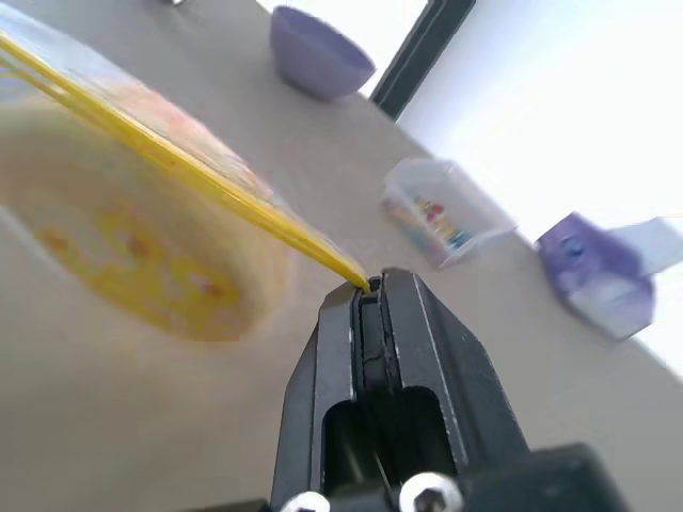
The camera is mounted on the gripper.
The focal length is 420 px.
proximity winner pixel (340, 360) vs pixel (428, 20): pixel (340, 360)
pixel (313, 105) depth: 47.4 centimeters
pixel (404, 318) distance from viewpoint: 7.0 centimeters
pixel (445, 309) compared to pixel (555, 237), nearer: pixel (445, 309)
